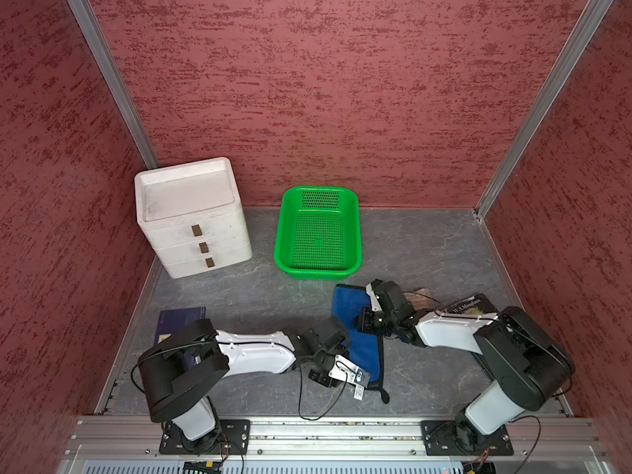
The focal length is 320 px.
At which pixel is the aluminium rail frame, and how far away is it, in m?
(555, 462), 0.770 m
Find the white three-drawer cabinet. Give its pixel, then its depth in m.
(192, 213), 0.880 m
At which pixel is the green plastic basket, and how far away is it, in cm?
(318, 230), 115.2 cm
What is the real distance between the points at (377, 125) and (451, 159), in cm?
30.6
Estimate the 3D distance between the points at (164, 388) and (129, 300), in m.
0.648
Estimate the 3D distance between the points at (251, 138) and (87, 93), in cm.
43.2
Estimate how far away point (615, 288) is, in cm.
71.6
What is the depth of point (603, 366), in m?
0.753
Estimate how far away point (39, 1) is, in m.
0.651
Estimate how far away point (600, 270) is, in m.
0.757
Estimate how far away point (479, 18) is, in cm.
77.6
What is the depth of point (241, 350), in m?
0.511
